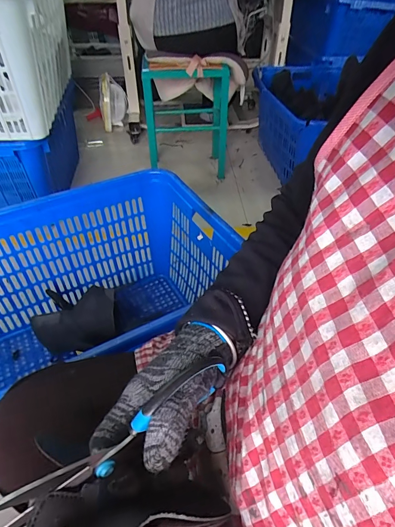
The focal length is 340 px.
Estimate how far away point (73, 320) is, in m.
0.867
